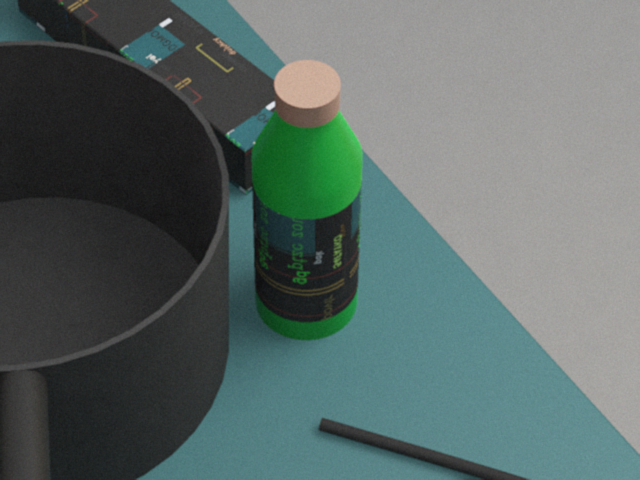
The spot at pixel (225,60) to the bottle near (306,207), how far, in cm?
17.9 centimeters

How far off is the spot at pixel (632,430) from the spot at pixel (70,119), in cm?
118.0 centimeters

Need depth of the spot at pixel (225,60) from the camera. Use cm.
111.5 centimeters

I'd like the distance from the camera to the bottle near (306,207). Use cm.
96.1 centimeters

